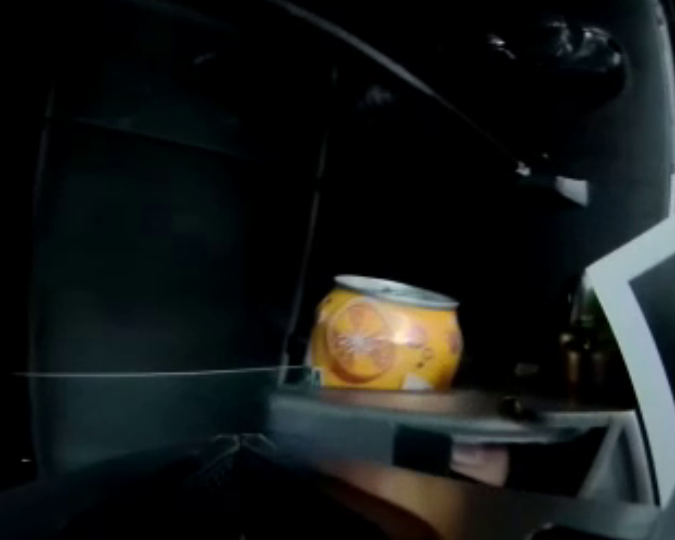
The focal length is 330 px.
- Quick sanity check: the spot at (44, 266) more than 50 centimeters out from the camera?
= No
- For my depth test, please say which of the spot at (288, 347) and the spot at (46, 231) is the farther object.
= spot at (288, 347)
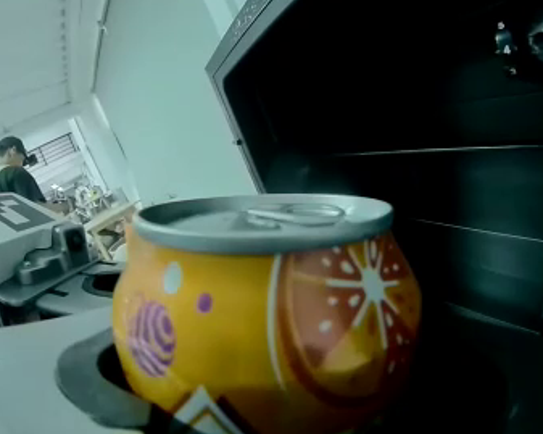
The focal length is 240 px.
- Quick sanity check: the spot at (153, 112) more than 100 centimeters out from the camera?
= Yes
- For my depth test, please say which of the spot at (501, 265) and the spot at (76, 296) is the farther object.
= spot at (501, 265)
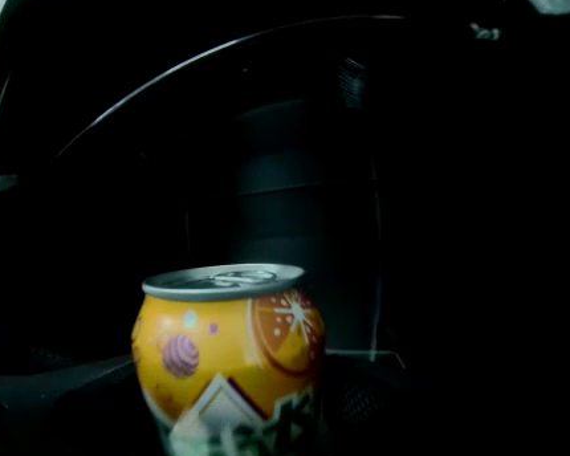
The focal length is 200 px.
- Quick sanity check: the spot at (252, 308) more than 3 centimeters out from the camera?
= Yes
